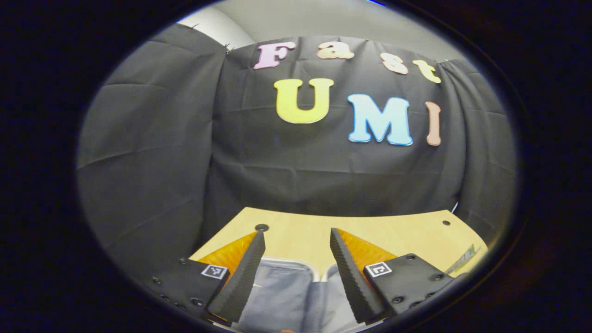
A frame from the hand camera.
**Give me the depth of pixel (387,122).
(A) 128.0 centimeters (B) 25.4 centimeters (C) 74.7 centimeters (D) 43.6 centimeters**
C

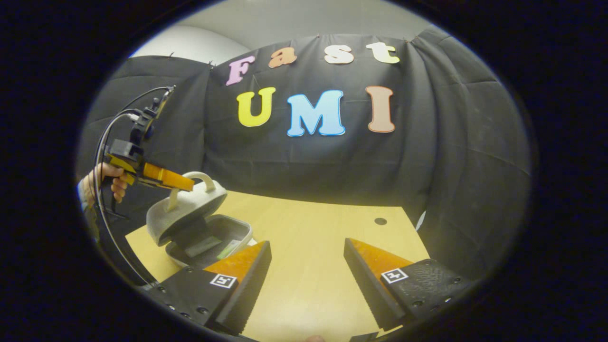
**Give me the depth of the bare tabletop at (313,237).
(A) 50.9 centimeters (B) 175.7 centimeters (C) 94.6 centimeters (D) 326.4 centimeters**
A

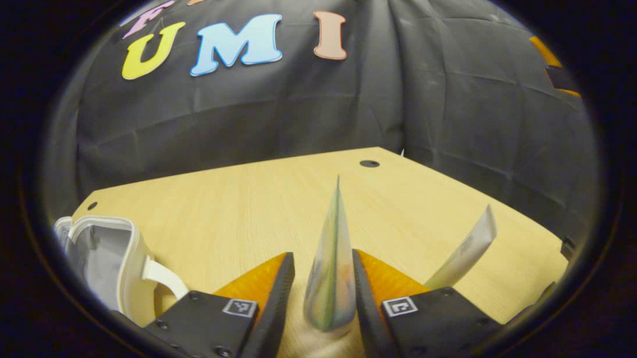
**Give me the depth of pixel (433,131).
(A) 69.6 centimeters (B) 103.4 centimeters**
A

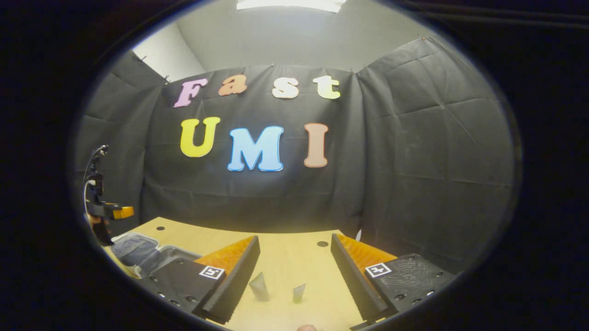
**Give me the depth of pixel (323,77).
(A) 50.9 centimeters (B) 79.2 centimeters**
B

